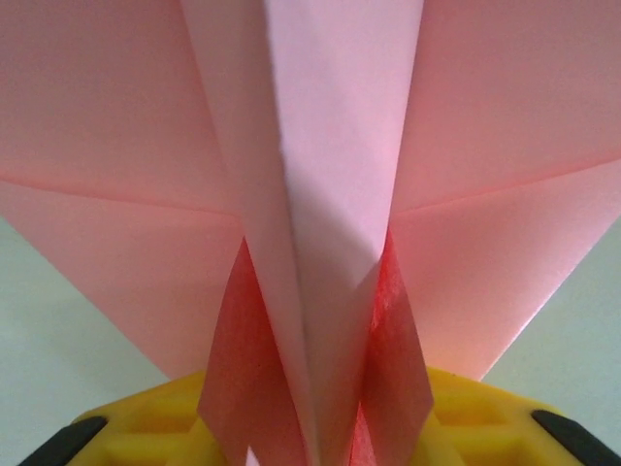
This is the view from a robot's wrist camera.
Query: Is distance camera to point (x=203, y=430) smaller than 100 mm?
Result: Yes.
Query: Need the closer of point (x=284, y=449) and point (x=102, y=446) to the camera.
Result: Point (x=102, y=446).
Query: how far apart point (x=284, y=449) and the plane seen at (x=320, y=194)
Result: 57 mm.
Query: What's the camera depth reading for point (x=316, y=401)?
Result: 77 mm.
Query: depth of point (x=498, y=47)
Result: 66 mm.
